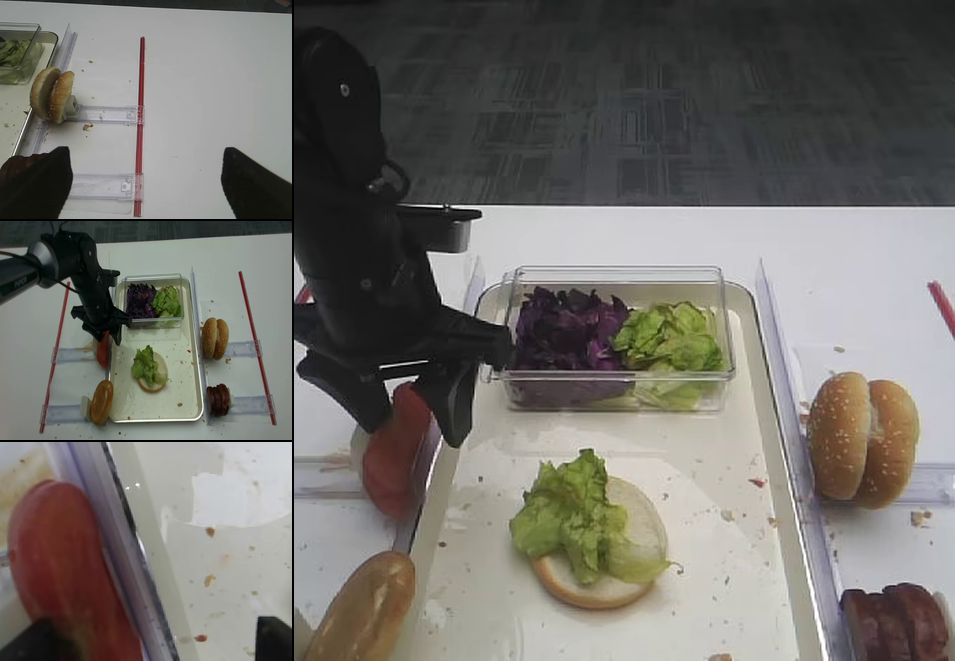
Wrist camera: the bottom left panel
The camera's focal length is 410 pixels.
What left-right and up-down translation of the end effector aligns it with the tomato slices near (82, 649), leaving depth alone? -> 2.2 centimeters left, 0.0 centimeters down
